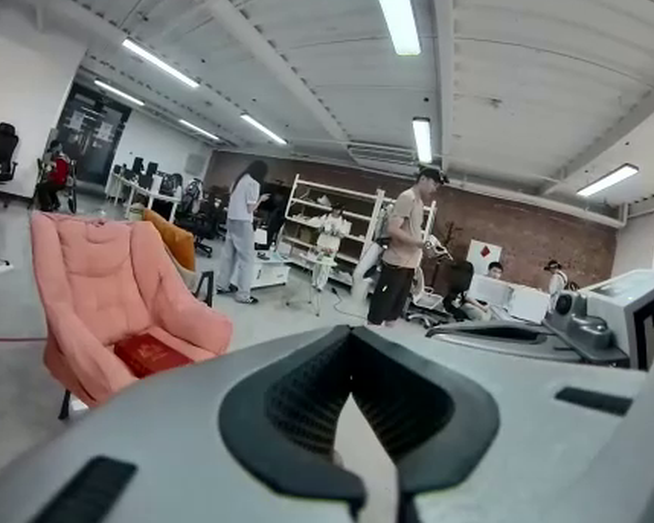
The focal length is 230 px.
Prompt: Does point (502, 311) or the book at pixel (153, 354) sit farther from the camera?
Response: Point (502, 311)

